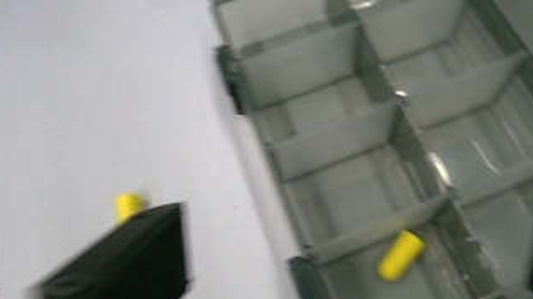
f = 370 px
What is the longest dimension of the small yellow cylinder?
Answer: 1.0 inches.
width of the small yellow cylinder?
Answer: 0.5 inches.
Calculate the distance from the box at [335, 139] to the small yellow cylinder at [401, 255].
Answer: 2.5 inches.
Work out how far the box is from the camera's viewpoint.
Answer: 6.8 inches.
